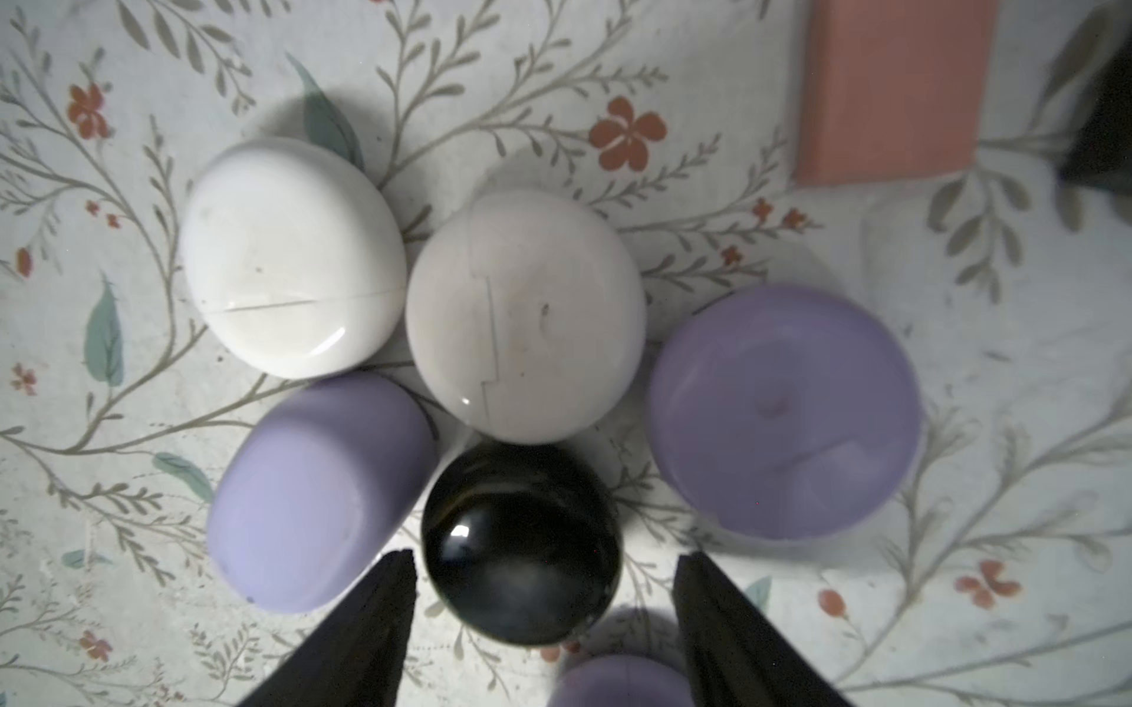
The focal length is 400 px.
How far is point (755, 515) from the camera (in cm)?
7.7
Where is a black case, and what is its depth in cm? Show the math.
Location: (520, 546)
Edge pixels: (422, 537), (621, 551)
Size in pixels = √((621 - 422)² + (551 - 537)²) = 199 px
Physical size ≈ 4.6 cm
Distance from the camera = focal length × physical size / size in pixels = 400 × 4.6 / 199 = 9.2 cm
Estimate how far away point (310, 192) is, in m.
0.078
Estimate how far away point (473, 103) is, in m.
0.087
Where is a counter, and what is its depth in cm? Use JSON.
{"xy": [123, 550], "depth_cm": 13.8}
